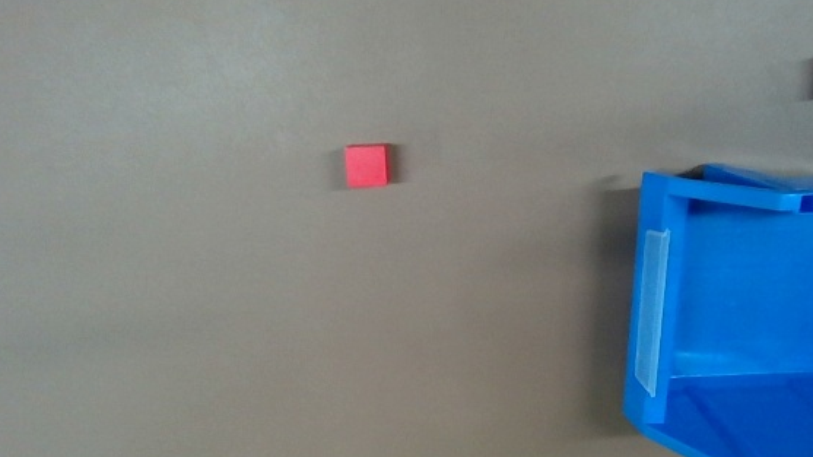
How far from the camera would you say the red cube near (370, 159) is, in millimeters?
Looking through the camera, the red cube near (370, 159) is about 497 millimeters away.
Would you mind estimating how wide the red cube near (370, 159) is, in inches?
A gripper closing on the red cube near (370, 159) needs an opening of about 1.5 inches.
